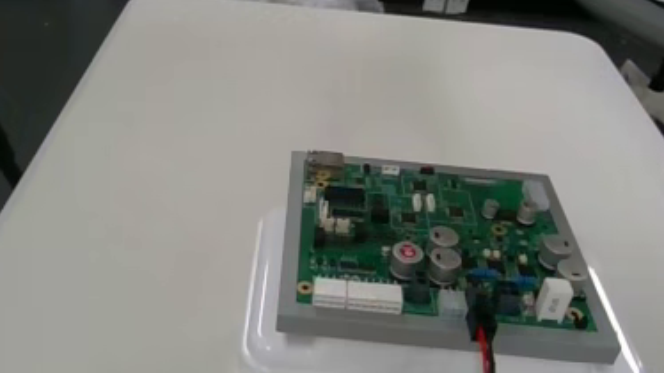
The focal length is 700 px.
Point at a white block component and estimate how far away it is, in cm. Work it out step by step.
Pixel: (553, 299)
Edges: (545, 320), (562, 279)
Size in pixels = √((562 - 545)² + (320 - 279)²) = 44 px
True size ≈ 2.6 cm
Distance = focal length · true size / size in pixels = 700 · 2.6 / 44 = 41.4 cm
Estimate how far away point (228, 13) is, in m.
1.106
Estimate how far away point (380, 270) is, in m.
0.428
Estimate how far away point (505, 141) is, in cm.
85.7
